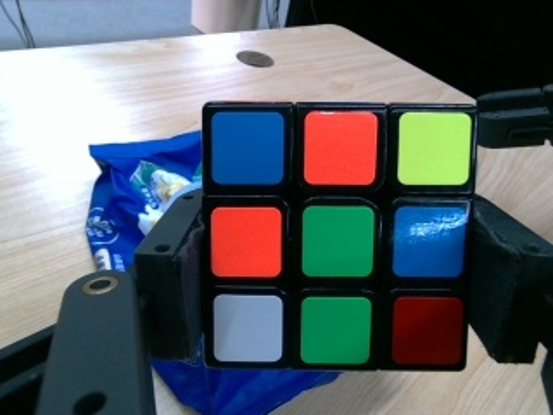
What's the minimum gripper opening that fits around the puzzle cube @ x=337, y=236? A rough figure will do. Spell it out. six centimetres
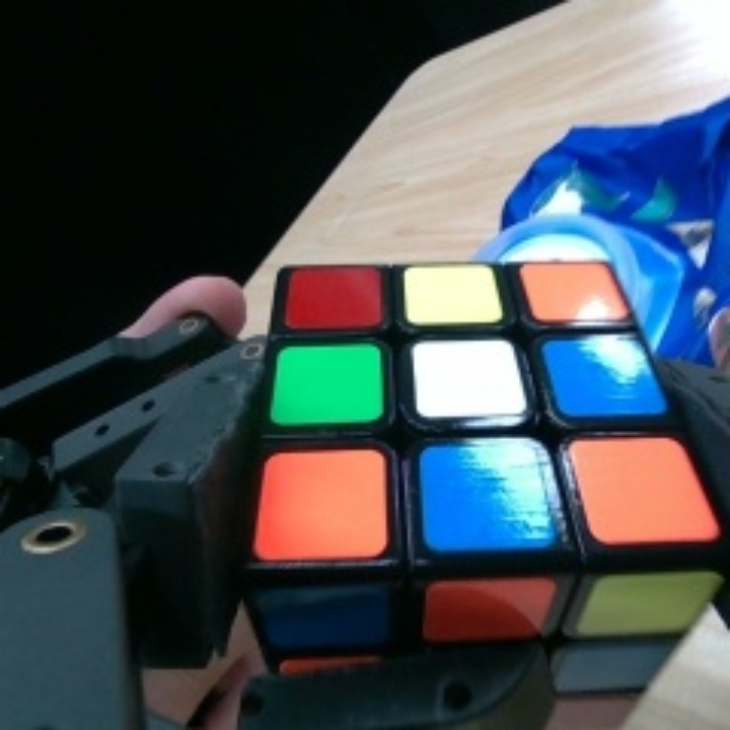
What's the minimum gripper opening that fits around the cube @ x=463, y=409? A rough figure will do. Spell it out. six centimetres
